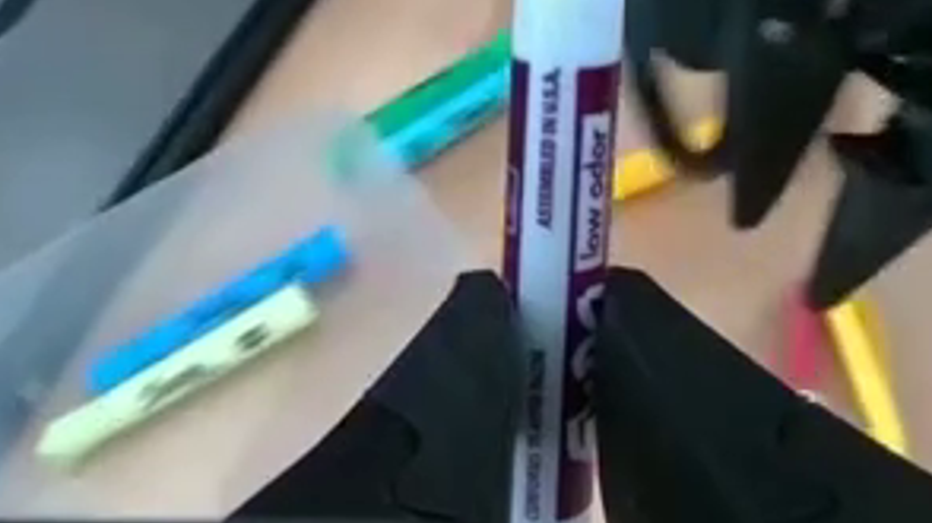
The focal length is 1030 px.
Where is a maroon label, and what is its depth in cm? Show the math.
Pixel: (594, 163)
Edges: (573, 515), (595, 72)
Apparent size = sqrt((595 - 573)^2 + (515 - 72)^2) = 444 px
Real size: about 4.5 cm
Distance = focal length * real size / apparent size = 1030 * 4.5 / 444 = 10.4 cm
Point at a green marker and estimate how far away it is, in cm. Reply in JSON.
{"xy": [426, 99], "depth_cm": 49.3}
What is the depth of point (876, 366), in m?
0.38
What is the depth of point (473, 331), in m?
0.09
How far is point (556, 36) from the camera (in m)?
0.09
